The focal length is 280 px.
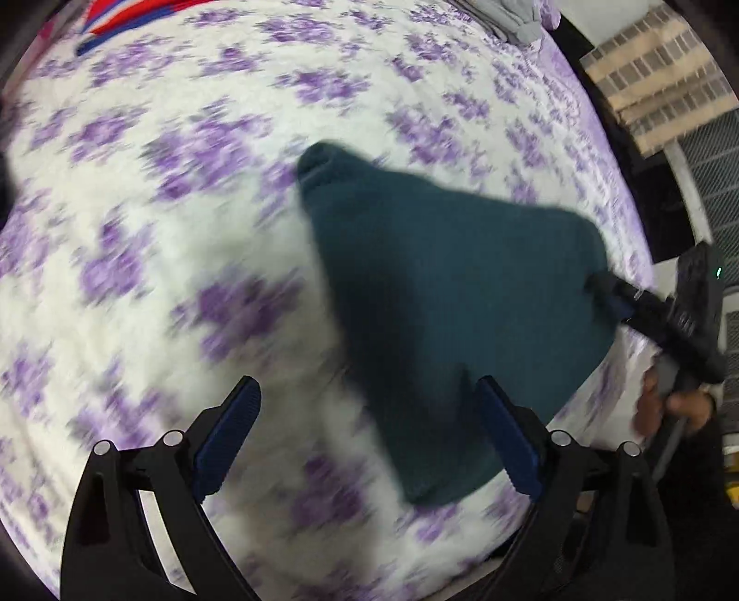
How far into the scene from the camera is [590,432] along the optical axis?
0.21m

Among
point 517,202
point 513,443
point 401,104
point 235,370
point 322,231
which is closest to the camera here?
point 513,443

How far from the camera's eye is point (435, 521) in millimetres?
132

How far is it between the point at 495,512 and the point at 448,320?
154mm

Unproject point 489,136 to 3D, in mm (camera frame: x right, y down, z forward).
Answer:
(113, -156, 213)

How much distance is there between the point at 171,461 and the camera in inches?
2.08

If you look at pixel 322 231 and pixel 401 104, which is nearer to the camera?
pixel 322 231

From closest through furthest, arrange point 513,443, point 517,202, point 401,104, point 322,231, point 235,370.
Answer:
point 513,443 < point 235,370 < point 322,231 < point 401,104 < point 517,202

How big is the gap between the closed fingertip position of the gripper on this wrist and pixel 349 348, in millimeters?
16

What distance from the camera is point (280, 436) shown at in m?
0.12

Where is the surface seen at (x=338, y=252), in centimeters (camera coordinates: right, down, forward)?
(-1.4, -2.5, 13.6)

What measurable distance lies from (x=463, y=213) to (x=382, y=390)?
115 millimetres

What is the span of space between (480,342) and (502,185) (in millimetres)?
140

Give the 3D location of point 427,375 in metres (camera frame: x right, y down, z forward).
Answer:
(0.030, 0.036, 0.140)

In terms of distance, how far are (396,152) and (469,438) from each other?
0.18 meters

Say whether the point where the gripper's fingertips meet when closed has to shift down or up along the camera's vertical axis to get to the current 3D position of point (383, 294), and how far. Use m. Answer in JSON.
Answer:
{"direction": "up", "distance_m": 0.039}

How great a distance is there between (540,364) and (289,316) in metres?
0.17

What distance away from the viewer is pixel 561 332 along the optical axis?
0.18m

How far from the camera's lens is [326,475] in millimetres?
119

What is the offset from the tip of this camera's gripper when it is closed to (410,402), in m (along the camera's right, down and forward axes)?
(0.022, 0.015, 0.006)

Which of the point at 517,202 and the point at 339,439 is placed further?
the point at 517,202

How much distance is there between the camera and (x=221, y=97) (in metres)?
0.12

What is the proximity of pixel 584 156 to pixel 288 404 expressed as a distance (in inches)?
21.07

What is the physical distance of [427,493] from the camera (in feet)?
0.43

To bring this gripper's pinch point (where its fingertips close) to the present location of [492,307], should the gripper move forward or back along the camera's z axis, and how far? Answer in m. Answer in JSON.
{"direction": "forward", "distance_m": 0.030}

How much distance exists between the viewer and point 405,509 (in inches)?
5.02
